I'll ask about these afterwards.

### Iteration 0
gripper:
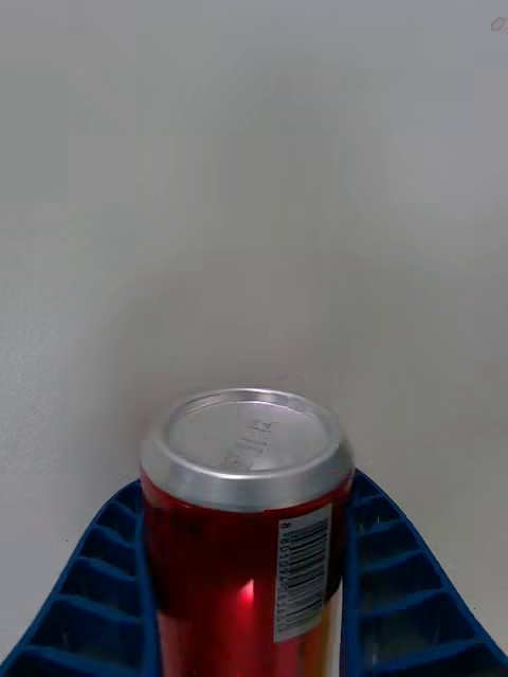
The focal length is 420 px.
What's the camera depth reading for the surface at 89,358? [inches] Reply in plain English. The camera is 5.0 inches from the surface at 89,358.
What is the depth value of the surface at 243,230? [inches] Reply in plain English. Depth: 5.2 inches.
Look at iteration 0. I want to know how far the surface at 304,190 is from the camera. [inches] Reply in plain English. That's 5.3 inches.

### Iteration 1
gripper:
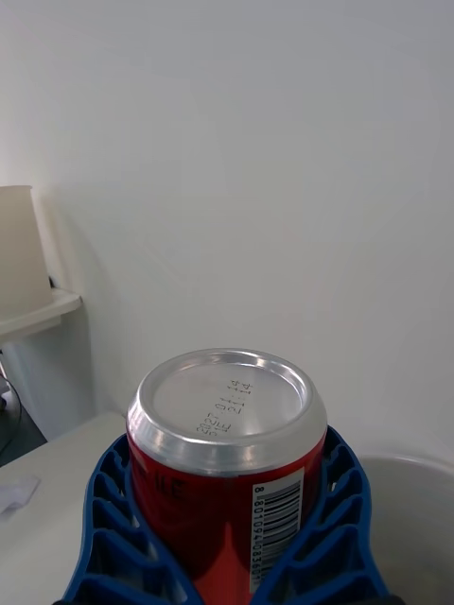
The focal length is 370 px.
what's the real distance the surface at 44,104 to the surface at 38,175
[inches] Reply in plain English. Around 6.5 inches.
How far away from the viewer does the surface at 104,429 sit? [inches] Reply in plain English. The camera is 30.4 inches from the surface at 104,429.
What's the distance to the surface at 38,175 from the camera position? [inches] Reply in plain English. Depth: 29.5 inches.
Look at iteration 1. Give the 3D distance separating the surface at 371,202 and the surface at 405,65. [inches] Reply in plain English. Around 2.9 inches, point to point.

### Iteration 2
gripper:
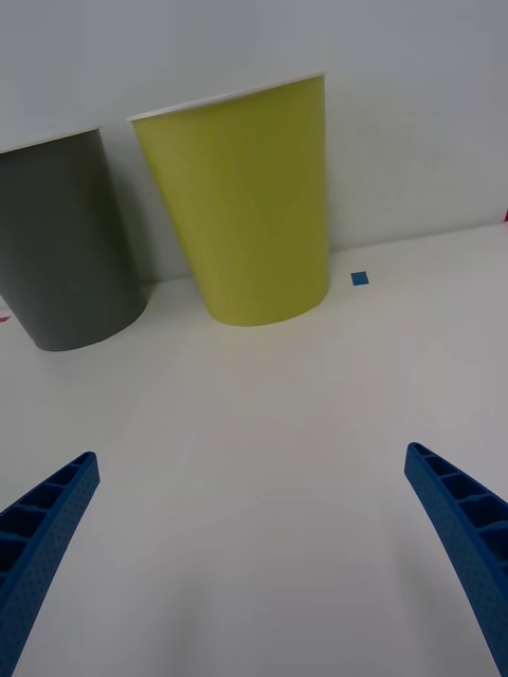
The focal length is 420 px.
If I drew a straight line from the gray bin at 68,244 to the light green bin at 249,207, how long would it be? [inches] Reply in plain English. The distance is about 8.2 inches.
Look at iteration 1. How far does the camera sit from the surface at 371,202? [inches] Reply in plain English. The camera is 9.2 inches from the surface at 371,202.
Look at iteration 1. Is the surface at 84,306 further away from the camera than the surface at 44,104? Yes
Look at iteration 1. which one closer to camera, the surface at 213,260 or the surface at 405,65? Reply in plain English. The surface at 405,65 is closer.
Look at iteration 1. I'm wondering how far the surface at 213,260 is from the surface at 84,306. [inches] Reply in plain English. 17.9 inches or so.
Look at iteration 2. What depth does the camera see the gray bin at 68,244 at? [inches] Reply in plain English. Looks like 17.8 inches.
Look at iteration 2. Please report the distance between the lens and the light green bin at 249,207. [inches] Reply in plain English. About 15.3 inches from the camera.
